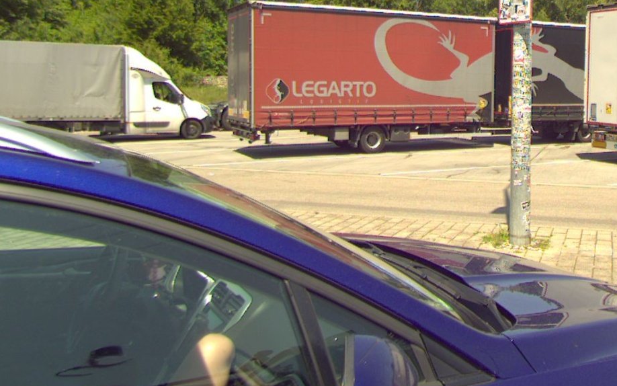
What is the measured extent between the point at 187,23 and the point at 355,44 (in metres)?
24.8

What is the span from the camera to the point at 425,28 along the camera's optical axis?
19.2m

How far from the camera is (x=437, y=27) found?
19.3 meters

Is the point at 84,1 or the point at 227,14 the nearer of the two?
the point at 227,14

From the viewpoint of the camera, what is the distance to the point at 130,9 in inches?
1495

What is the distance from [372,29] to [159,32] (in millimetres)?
22416

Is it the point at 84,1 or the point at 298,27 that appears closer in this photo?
the point at 298,27

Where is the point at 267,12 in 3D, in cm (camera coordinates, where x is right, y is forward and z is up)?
(-104, 1757, 457)

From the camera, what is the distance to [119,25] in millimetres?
39344

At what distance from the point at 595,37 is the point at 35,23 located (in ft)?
107

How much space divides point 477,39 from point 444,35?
117cm

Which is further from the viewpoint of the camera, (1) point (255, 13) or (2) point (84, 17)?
(2) point (84, 17)

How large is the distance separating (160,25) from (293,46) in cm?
2175

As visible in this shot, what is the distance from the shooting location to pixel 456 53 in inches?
774

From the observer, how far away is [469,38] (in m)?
19.7

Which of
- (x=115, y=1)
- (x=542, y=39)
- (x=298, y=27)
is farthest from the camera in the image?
(x=115, y=1)

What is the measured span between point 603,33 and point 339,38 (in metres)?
7.15

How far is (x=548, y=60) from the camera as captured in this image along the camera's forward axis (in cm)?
2088

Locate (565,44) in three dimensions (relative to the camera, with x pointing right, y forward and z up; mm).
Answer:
(8672, 20994, 4781)

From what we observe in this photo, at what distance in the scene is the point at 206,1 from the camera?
1674 inches

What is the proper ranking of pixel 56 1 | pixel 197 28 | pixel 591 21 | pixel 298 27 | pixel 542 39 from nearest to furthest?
1. pixel 591 21
2. pixel 298 27
3. pixel 542 39
4. pixel 197 28
5. pixel 56 1

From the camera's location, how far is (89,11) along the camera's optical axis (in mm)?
43842

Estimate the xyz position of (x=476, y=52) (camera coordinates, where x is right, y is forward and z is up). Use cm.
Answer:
(521, 1985, 420)
